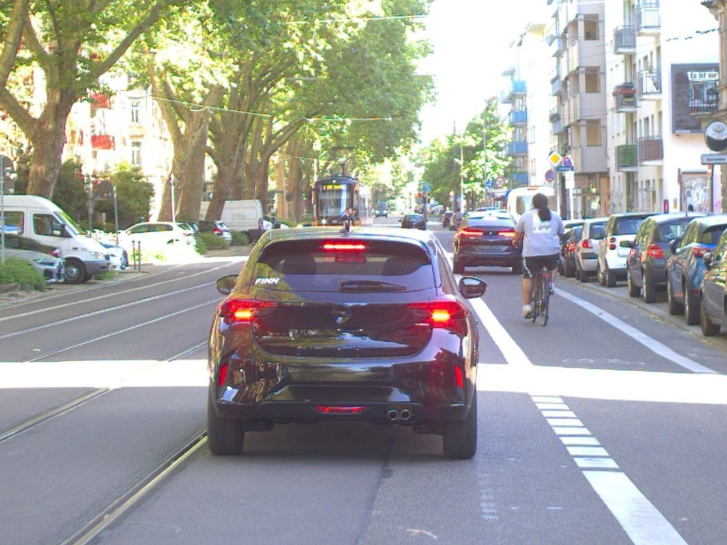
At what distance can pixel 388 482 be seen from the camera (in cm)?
1268

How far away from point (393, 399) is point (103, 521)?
2.61m

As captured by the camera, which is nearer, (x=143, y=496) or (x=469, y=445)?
(x=143, y=496)

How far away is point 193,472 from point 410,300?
163 cm

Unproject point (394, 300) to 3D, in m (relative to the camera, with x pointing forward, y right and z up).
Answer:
(13.31, 0.19, -0.16)

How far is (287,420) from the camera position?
1331 cm

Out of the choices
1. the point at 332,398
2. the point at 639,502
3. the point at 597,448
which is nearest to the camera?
the point at 639,502

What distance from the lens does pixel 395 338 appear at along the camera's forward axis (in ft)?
43.6

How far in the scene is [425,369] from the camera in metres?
13.3

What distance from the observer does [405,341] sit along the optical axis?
43.5 feet

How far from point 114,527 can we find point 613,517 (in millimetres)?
2534

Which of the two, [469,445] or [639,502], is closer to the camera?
[639,502]

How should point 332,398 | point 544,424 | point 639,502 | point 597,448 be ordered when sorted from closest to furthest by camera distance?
1. point 639,502
2. point 332,398
3. point 597,448
4. point 544,424

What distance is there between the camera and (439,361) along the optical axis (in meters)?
13.2

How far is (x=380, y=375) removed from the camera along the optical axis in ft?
43.2

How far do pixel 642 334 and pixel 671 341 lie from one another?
162cm

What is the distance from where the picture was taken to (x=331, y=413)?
13.3 meters

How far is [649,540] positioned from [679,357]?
1466cm

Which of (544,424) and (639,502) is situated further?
(544,424)

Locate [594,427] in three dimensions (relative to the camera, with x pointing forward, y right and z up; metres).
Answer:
(16.39, 1.69, -1.13)

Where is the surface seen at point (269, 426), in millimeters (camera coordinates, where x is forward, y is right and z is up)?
(13751, -576, -941)

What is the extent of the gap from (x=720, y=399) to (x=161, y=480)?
7535 millimetres

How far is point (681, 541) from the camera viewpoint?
34.9 ft
